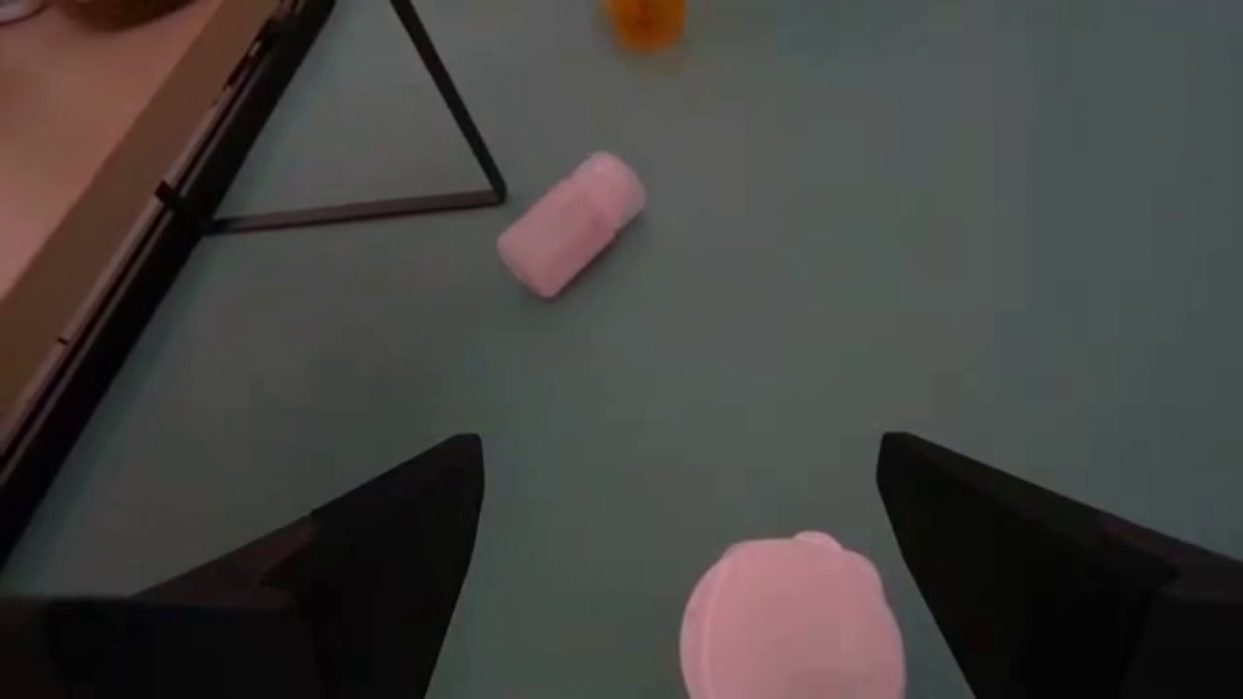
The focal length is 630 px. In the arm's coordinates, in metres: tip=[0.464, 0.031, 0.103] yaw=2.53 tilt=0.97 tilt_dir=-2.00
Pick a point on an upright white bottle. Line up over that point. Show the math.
Upright white bottle: at (795, 620)
Where the gripper would land: (750, 604)
Gap right in the picture ~ 0.015 m
Gap up in the picture ~ -0.021 m
Picture right, in the arm's axes = (cos(yaw), sin(yaw)) = (cos(2.53), sin(2.53)) = (-0.819, 0.574)
Picture up, in the arm's axes = (-sin(yaw), cos(yaw)) = (-0.574, -0.819)
Move = gap right * picture right + gap up * picture up = 0.015 * (-0.819, 0.574) + (-0.021) * (-0.574, -0.819) = (0.000, 0.026) m
Goal = tip + move = (0.464, 0.031) + (0.000, 0.026) = (0.464, 0.057) m
Distance to move = sqrt(0.000**2 + 0.026**2) = 0.026 m
Already lined up (within 0.02 m)? 0.026 >= 0.02, so no
